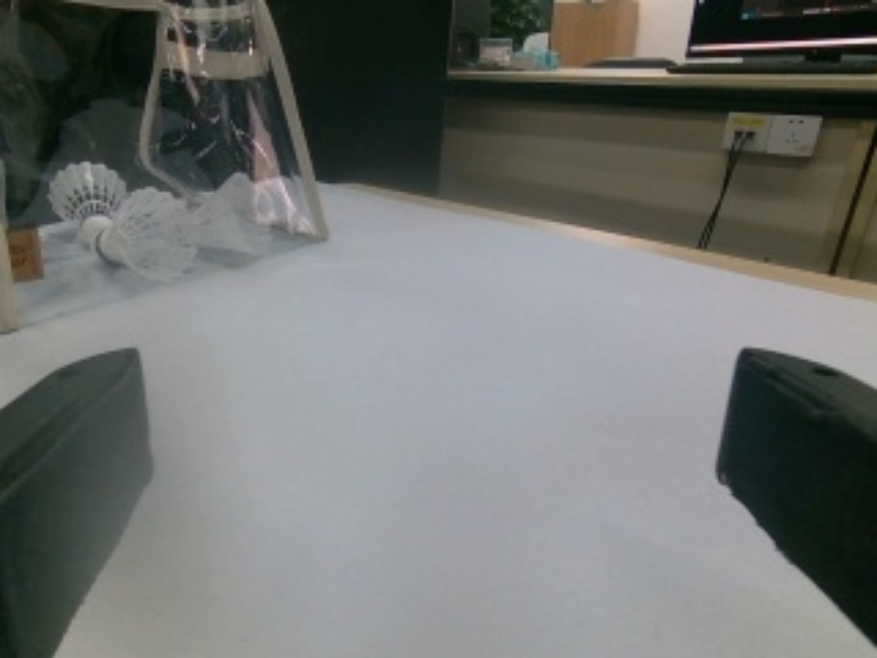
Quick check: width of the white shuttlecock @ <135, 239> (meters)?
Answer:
0.063 m
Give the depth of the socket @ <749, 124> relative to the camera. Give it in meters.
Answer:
1.184 m
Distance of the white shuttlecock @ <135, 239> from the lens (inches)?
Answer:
15.9 in
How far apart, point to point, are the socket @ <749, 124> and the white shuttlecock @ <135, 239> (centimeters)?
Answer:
124.5 cm
